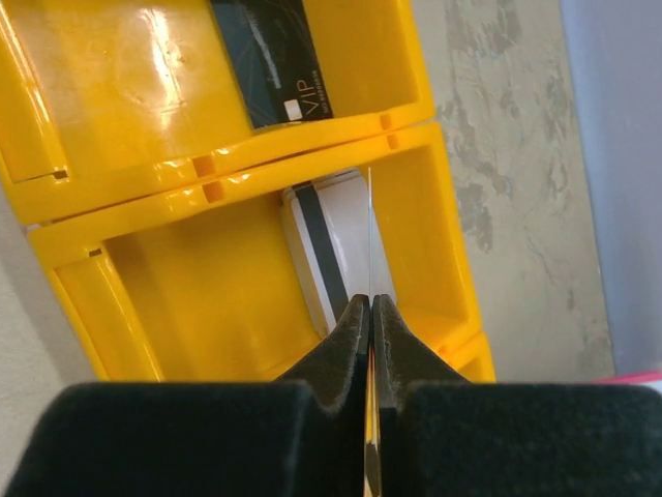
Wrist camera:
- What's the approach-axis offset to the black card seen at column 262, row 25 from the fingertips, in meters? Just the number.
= 0.169
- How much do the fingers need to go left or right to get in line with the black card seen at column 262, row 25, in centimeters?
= 6.0 to the left
